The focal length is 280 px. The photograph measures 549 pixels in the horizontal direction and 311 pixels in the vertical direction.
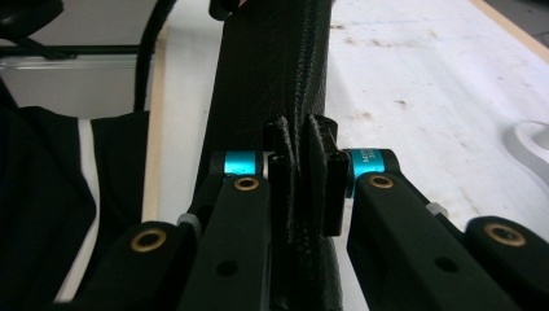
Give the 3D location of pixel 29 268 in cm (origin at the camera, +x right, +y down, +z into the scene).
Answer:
(-20.5, 9.5, 23.5)

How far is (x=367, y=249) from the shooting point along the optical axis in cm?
7.1

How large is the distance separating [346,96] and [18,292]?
1.140 ft

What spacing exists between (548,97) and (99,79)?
4.838ft

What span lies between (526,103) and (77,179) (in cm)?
51.7

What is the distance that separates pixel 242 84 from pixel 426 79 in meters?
0.30

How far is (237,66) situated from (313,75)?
4.1 cm

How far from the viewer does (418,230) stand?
0.06 m

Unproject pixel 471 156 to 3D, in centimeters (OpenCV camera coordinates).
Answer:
(19.3, 0.1, 27.3)

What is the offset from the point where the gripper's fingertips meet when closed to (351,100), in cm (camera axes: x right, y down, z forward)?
(7.7, -6.7, 19.9)

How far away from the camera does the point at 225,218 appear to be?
62 mm

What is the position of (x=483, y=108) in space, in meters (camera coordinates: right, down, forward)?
(0.238, -0.053, 0.318)

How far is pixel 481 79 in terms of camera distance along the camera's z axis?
1.155 feet

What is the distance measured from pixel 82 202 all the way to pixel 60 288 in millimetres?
81

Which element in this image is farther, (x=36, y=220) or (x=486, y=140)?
(x=486, y=140)

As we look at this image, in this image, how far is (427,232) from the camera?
57 mm

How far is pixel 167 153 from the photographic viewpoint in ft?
0.84

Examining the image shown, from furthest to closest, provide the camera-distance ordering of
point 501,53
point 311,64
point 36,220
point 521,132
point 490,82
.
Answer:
point 501,53 > point 490,82 > point 521,132 > point 36,220 > point 311,64

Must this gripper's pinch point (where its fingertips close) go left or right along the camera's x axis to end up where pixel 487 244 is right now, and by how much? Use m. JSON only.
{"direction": "right", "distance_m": 0.034}

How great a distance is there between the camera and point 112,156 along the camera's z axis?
33.2 centimetres

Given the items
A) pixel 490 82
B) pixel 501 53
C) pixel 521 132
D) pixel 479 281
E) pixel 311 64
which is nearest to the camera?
pixel 479 281

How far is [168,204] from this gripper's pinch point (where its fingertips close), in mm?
150

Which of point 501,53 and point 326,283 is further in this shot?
point 501,53

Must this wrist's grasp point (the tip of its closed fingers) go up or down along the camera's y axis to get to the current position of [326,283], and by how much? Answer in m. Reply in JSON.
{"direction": "down", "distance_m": 0.036}

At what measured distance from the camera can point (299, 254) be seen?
9.2 cm

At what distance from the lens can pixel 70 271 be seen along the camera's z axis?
253mm

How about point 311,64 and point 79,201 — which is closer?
point 311,64
